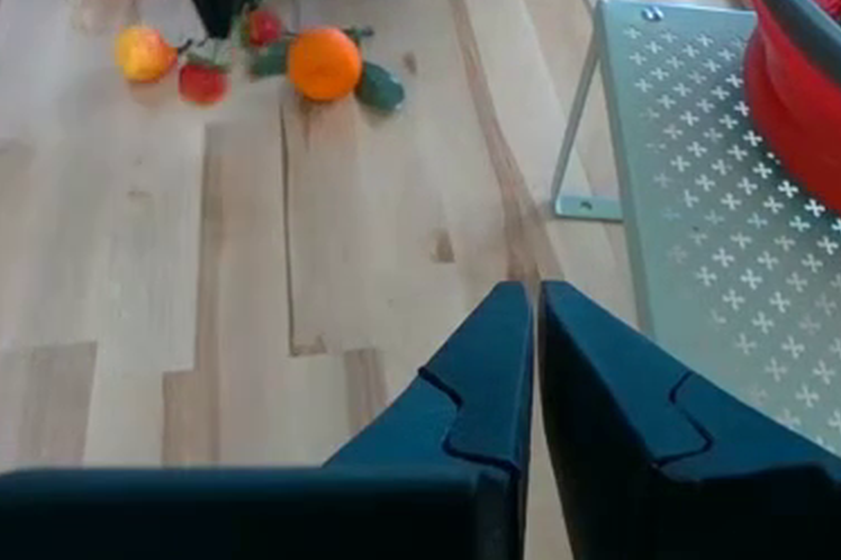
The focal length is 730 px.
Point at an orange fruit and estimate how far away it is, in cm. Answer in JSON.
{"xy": [327, 61], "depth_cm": 42.6}
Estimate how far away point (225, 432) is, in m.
0.32
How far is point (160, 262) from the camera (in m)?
0.37
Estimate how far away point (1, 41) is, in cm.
44.8
